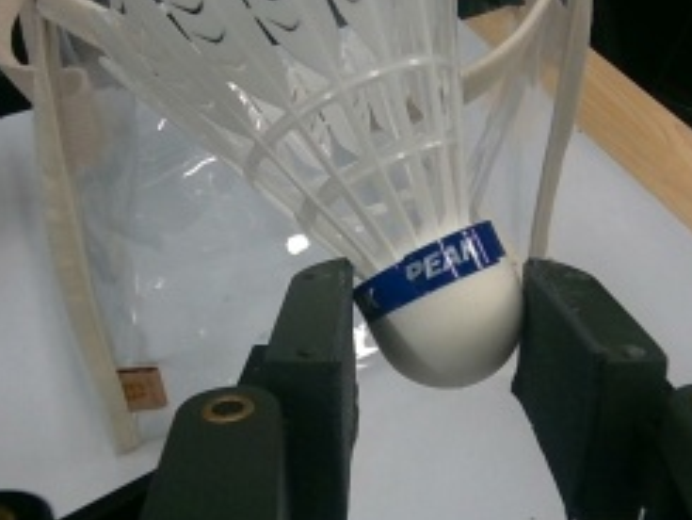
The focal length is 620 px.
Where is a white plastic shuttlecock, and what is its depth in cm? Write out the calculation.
Location: (306, 77)
Endpoints: (277, 202), (457, 30)
Size in pixels = sqrt((457 - 277)^2 + (202 - 30)^2) = 249 px
Physical size ≈ 4.0 cm
Distance = focal length * physical size / size in pixels = 620 * 4.0 / 249 = 10.0 cm
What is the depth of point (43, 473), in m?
0.300
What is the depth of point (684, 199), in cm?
44.4
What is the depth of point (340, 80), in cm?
9.5
